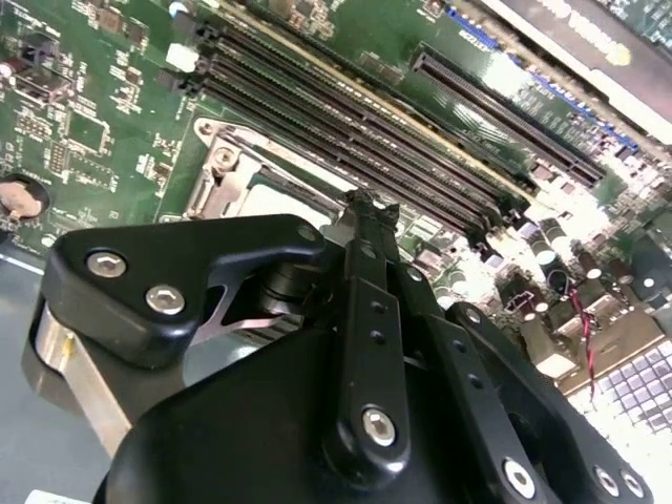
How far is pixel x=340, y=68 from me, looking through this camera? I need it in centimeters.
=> Approximately 15.2 cm.
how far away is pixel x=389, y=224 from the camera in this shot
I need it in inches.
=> Roughly 5.8 in from the viewpoint.
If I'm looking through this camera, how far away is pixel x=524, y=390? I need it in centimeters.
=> Approximately 9.5 cm.
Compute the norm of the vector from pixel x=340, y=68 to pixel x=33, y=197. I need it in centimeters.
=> About 15.5 cm.
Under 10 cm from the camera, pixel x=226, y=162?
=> No
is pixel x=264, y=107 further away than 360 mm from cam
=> No
